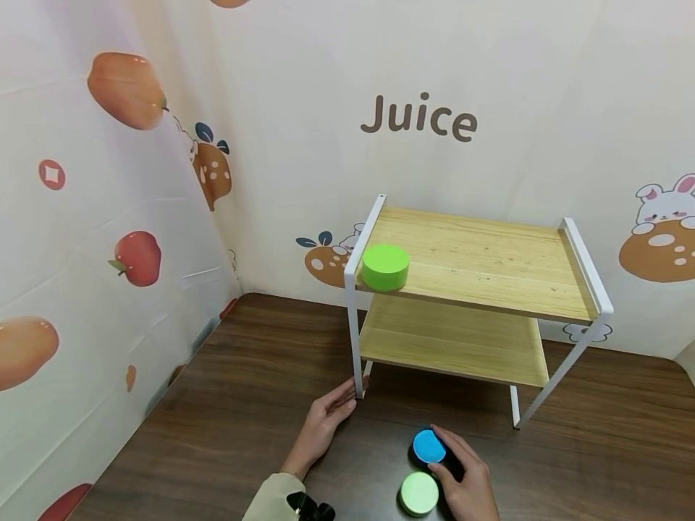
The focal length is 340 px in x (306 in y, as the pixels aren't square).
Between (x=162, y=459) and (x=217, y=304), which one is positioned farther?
(x=217, y=304)

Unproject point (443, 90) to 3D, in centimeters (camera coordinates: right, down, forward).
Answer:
(12.8, -25.1, 43.4)

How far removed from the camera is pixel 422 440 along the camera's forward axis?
515 millimetres

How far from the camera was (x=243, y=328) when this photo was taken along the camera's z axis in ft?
2.545

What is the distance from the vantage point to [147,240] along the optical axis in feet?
1.909

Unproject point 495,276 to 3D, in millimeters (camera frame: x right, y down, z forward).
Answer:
(185, 23, 400)

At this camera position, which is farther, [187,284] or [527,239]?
[187,284]

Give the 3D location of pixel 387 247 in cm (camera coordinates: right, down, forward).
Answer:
(4.6, -1.6, 38.0)

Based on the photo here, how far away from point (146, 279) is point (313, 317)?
1.095ft

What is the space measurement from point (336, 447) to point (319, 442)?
68mm

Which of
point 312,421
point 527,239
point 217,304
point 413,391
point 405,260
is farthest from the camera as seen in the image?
point 217,304

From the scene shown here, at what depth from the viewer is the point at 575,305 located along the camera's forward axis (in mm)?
359

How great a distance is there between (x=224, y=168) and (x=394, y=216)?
34.5 cm

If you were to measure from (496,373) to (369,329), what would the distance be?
20.8 cm

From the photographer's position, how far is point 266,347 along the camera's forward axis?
72.2cm

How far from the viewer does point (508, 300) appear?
1.212ft

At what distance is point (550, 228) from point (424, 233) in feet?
0.670

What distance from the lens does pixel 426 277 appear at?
40.3 centimetres

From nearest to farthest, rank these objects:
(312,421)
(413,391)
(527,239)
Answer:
1. (527,239)
2. (312,421)
3. (413,391)

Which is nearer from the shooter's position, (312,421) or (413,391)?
(312,421)

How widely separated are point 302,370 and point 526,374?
40.6 cm

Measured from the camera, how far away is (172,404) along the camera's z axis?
0.632 m

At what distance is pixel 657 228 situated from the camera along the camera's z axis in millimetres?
464
